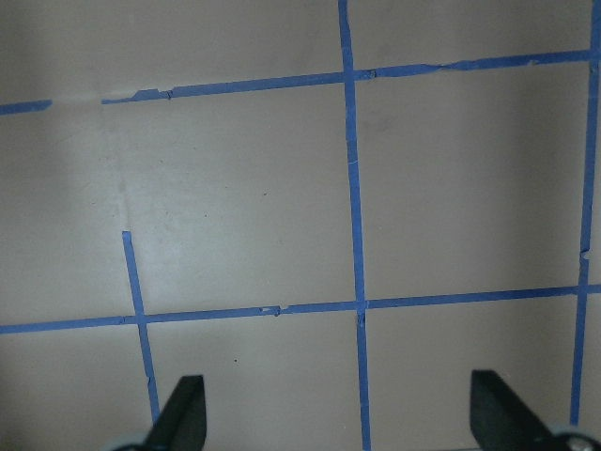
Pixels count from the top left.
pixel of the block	Not in view.
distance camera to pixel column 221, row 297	48 centimetres.
